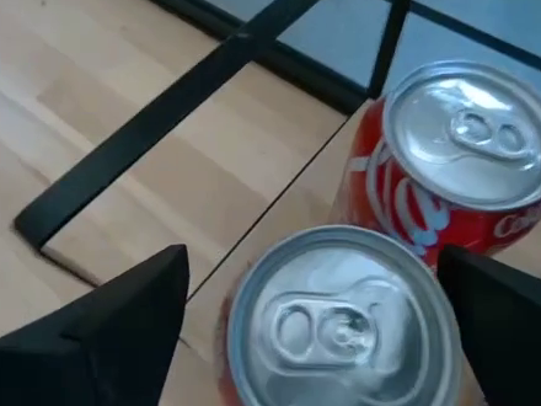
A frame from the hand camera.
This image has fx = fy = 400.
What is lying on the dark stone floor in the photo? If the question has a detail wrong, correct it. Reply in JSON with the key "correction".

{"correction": "The surface isn't dark stone; it is a light, wood-look surface."}

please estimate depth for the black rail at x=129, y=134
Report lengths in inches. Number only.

4.2

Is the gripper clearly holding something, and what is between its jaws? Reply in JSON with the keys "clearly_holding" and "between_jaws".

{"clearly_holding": false, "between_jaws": "a can with a silver top"}

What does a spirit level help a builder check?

It helps check whether a surface is perfectly horizontal or vertical.

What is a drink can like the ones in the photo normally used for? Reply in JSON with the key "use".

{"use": "holding a drink"}

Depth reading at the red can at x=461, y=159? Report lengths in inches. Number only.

4.6

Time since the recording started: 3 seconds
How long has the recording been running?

The recording has been running for 3 seconds.

